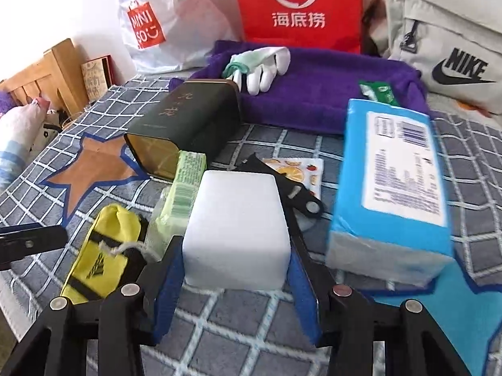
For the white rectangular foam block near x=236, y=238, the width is 4.8cm.
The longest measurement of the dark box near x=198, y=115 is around 14.1cm.
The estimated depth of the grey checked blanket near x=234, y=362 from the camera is 13.5cm.
